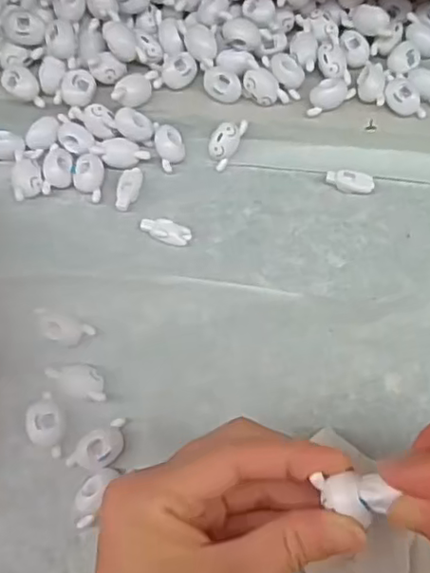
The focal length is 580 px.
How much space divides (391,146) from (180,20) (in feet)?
0.516

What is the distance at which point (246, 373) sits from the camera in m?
0.319

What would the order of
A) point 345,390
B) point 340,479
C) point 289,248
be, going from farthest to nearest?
point 289,248 > point 345,390 > point 340,479

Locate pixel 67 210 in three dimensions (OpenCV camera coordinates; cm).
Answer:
(-8.6, -4.6, 36.3)

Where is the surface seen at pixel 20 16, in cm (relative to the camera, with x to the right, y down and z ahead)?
(-11.2, -15.8, 36.0)

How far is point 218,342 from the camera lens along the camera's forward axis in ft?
1.070

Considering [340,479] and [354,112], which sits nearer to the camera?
[340,479]

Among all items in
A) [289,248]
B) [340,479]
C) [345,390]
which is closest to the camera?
[340,479]

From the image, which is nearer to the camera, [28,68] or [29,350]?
[29,350]

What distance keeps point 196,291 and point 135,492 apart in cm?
15.6

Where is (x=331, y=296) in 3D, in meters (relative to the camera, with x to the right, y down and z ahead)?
(0.069, 0.006, 0.334)

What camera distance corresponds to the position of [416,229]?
1.135 feet

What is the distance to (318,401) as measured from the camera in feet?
1.024

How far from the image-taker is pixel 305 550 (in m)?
0.196

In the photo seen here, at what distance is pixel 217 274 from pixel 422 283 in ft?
0.396

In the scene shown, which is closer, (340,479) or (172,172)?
(340,479)

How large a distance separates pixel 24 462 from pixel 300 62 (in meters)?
0.281

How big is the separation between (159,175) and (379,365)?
0.177 m

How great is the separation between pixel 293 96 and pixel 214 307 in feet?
0.475

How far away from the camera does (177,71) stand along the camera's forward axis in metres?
0.366

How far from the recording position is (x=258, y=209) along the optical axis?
0.360 m

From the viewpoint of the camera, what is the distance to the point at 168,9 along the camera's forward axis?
1.242 ft

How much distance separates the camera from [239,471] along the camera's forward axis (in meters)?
0.206
